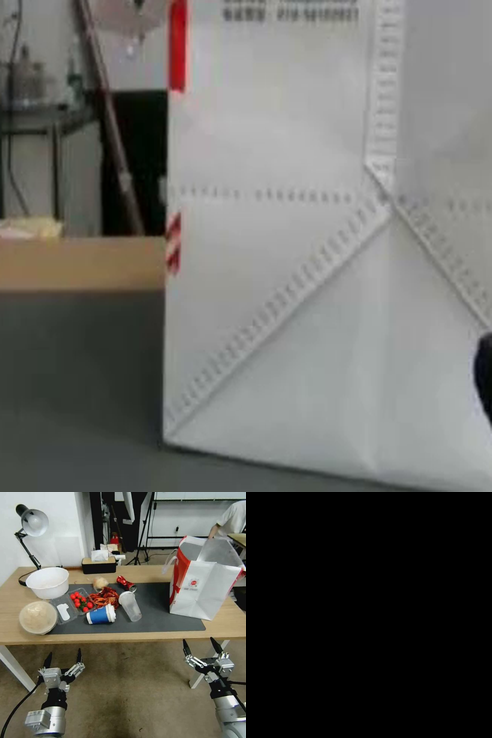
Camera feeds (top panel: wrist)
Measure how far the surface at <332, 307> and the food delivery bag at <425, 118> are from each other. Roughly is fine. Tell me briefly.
About 3 inches.
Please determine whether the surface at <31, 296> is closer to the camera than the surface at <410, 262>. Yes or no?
no
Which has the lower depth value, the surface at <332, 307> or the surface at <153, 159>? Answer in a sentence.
The nearer one is the surface at <332, 307>.
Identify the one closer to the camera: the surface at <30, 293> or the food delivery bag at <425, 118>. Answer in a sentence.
It's the food delivery bag at <425, 118>.
